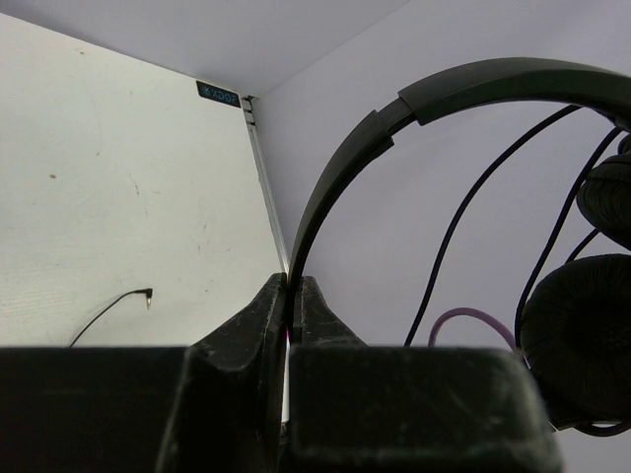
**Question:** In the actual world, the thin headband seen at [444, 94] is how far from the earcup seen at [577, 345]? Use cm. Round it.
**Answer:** roughly 13 centimeters

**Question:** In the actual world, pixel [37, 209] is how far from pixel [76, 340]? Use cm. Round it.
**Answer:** roughly 17 centimeters

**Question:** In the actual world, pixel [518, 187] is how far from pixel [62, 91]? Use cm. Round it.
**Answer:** roughly 68 centimeters

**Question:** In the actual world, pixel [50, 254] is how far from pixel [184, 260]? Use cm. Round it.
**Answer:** roughly 19 centimeters

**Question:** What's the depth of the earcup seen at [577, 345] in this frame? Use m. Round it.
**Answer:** It's roughly 0.16 meters from the lens.

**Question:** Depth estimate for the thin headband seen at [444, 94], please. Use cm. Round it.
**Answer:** 9 centimeters or so.

